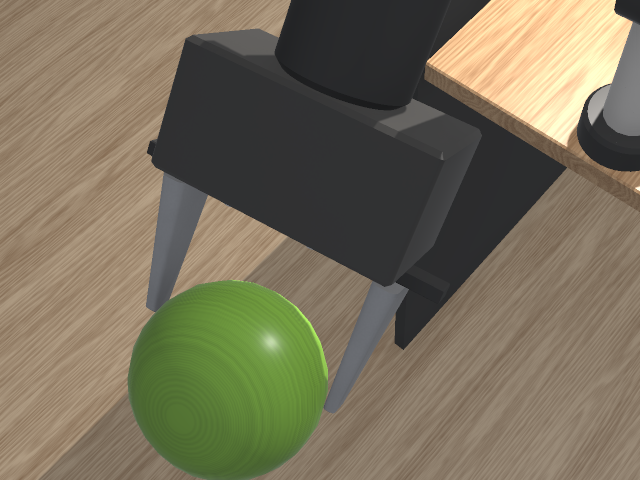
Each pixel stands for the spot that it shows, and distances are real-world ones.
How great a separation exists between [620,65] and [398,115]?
0.52 meters

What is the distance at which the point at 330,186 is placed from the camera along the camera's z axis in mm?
289

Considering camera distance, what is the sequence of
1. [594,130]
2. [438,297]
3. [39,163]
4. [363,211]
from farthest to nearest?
[39,163] > [594,130] > [438,297] > [363,211]

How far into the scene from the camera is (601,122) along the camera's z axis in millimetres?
806

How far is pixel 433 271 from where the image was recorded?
1382 millimetres

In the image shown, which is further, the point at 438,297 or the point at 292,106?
the point at 438,297

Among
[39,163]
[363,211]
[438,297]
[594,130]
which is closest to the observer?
[363,211]

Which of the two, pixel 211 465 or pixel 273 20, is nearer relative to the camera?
pixel 211 465

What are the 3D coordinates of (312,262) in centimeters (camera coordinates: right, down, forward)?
(-1.4, 4.2, 162.3)

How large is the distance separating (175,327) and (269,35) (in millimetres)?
116

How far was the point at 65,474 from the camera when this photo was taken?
1450 millimetres

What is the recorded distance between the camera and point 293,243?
64.79 inches

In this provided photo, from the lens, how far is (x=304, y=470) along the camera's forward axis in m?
1.43

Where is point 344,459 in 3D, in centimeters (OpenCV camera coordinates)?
(4.0, 35.8, 143.5)

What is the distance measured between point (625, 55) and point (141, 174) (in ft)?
3.87

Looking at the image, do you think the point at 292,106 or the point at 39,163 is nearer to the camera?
the point at 292,106

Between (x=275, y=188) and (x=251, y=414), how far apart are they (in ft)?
0.27

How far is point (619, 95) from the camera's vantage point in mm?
767

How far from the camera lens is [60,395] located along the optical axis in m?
1.52

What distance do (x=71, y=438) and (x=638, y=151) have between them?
3.509 feet

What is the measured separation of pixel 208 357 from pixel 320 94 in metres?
0.10

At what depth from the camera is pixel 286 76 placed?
29.0cm

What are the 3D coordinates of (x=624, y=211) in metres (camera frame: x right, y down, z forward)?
(0.567, -0.053, 1.638)
